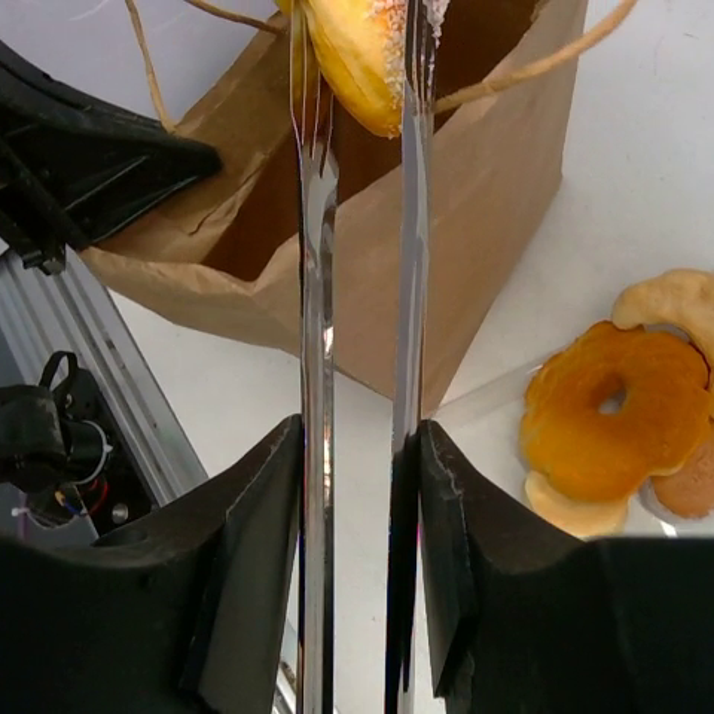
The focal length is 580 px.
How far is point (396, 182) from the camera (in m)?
0.24
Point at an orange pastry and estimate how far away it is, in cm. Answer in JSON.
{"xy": [699, 487], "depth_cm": 40.1}
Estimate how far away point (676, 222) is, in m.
0.49
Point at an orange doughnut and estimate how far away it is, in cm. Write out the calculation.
Location: (597, 454)
Endpoints: (525, 411), (708, 411)
Span in the image = 708 - 525 = 183 px
Real span ≈ 12.6 cm
Distance from the camera = focal length × real span / span in the image = 580 × 12.6 / 183 = 39.9 cm
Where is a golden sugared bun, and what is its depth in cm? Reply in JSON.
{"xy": [354, 33], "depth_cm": 15.4}
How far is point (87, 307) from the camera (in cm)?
68.6
